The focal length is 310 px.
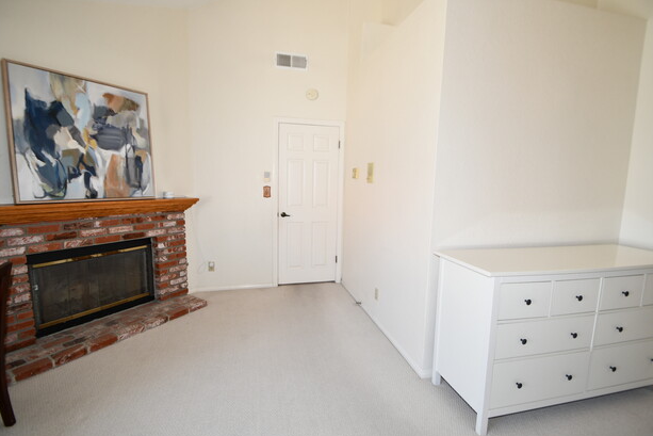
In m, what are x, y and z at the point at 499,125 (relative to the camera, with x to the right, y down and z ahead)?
(1.20, -0.64, 2.14)

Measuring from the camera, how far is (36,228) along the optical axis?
240cm

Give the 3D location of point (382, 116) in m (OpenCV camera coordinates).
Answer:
(0.53, -0.96, 2.91)

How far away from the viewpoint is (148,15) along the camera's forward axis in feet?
10.2

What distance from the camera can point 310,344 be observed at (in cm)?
267

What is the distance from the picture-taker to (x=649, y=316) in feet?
6.49

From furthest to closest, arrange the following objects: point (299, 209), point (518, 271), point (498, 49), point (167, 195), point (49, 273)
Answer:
point (299, 209)
point (167, 195)
point (49, 273)
point (498, 49)
point (518, 271)

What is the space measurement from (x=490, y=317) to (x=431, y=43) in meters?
1.81

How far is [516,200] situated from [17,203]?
3727 mm

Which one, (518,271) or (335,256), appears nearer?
(518,271)

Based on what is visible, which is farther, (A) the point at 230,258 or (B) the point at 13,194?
(A) the point at 230,258

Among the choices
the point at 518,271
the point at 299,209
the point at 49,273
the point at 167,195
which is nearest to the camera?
the point at 518,271

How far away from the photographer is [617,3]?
2.51 metres

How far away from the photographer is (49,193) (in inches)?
97.4

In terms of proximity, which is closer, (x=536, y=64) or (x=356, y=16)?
(x=536, y=64)

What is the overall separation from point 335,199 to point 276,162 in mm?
916

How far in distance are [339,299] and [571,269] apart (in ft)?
7.98

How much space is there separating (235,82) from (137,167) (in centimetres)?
150

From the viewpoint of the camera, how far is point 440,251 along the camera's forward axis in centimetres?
213

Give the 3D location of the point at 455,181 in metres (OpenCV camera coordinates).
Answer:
(0.89, -0.25, 2.12)

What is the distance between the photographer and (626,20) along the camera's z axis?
2.32 meters

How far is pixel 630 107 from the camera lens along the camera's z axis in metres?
2.43

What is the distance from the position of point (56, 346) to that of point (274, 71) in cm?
344
